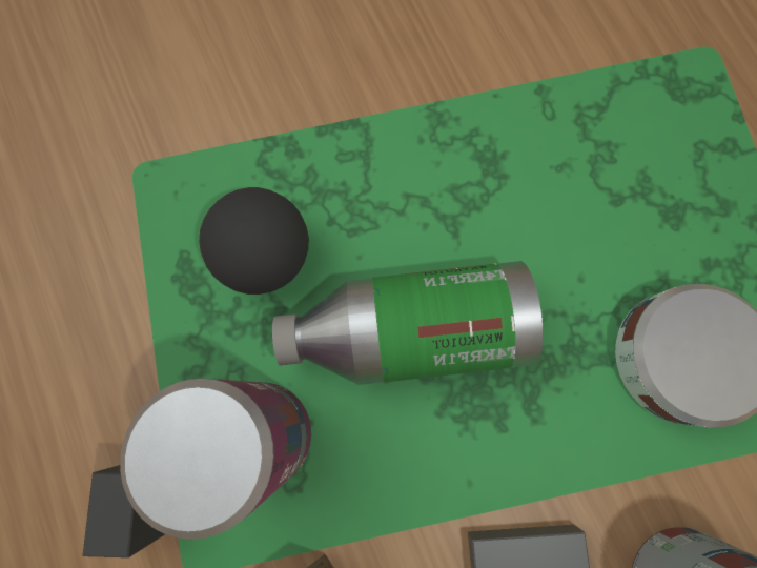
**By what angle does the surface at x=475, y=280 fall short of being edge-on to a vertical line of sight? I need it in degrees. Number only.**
53

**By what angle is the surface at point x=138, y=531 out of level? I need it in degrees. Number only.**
90

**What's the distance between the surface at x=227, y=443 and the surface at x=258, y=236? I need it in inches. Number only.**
4.8

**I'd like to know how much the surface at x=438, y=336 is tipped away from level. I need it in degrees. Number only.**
20

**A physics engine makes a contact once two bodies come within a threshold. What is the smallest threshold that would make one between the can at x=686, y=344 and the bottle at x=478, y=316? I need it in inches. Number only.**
2.3

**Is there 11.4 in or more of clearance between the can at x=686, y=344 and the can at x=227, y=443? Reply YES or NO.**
NO

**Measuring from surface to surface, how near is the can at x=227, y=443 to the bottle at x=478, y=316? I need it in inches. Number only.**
0.5

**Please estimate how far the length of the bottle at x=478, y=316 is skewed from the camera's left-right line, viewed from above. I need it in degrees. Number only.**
6

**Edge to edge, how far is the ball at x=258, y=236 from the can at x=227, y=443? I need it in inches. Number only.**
2.1

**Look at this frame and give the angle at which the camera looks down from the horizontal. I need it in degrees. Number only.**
79

